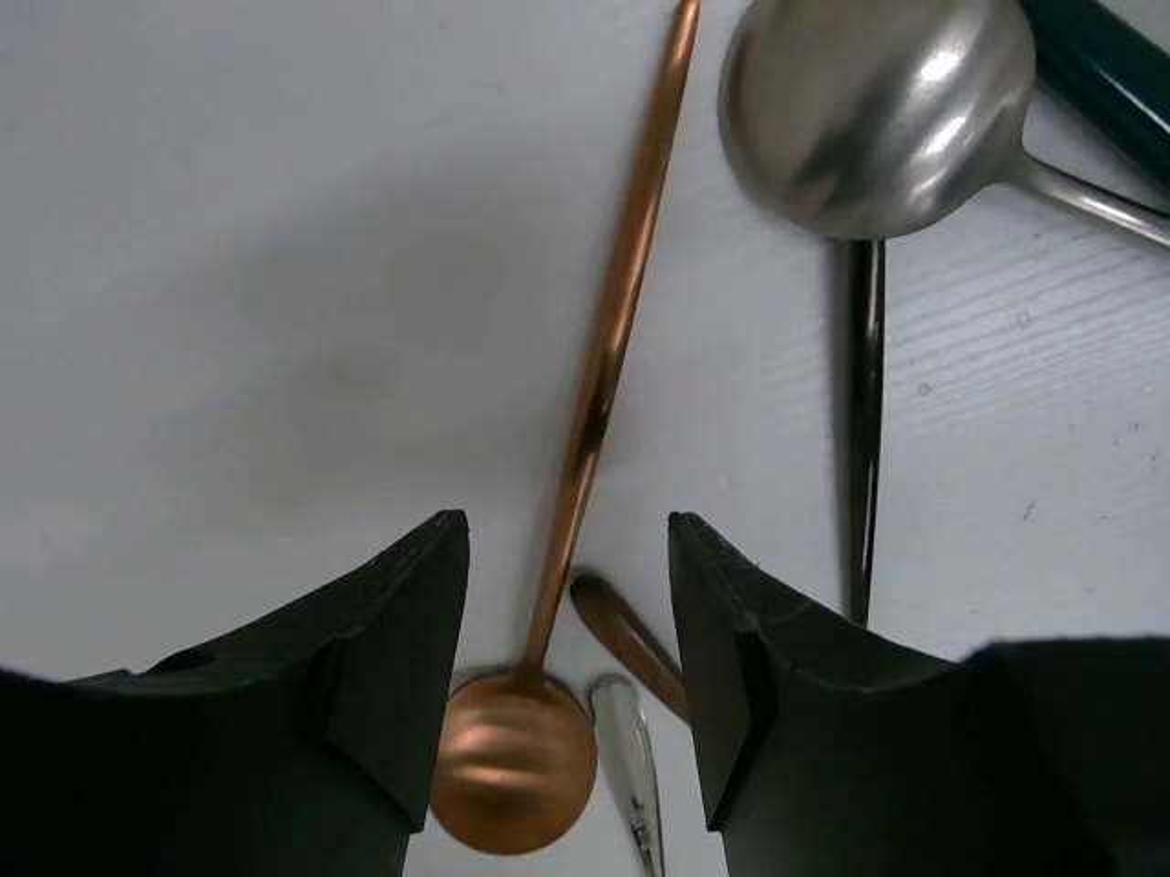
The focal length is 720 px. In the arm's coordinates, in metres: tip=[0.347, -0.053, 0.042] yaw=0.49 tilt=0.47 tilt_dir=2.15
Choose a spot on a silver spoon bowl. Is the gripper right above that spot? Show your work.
Silver spoon bowl: at (869, 112)
Going straight down, the gripper lands at: (570, 476)
Error right in the picture ≈ 0.054 m
Error up in the picture ≈ 0.079 m
Picture right, in the arm's axes = (cos(yaw), sin(yaw)) = (cos(0.49), sin(0.49)) = (0.882, 0.471)
Picture up, in the arm's axes = (-sin(yaw), cos(yaw)) = (-0.471, 0.882)
Move = error right × picture right + error up × picture up = 0.054 × (0.882, 0.471) + 0.079 × (-0.471, 0.882) = (0.010, 0.095) m
New position = tip + move = (0.347, -0.053) + (0.010, 0.095) = (0.357, 0.042) m
Length of the move = √(0.010² + 0.095²) = 0.096 m
Lined up (within 0.02 m)? 0.096 ≥ 0.02, so no
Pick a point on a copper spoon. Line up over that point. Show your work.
Copper spoon: at (602, 386)
Going straight down, the gripper lands at: (570, 476)
Error right in the picture ≈ 0.008 m
Error up in the picture ≈ 0.023 m
Picture right, in the arm's axes = (cos(yaw), sin(yaw)) = (cos(0.49), sin(0.49)) = (0.882, 0.471)
Picture up, in the arm's axes = (-sin(yaw), cos(yaw)) = (-0.471, 0.882)
Move = error right × picture right + error up × picture up = 0.008 × (0.882, 0.471) + 0.023 × (-0.471, 0.882) = (-0.004, 0.024) m
New position = tip + move = (0.347, -0.053) + (-0.004, 0.024) = (0.343, -0.029) m
Length of the move = √((-0.004)² + 0.024²) = 0.024 m
Lined up already (within 0.02 m)? 0.024 ≥ 0.02, so no
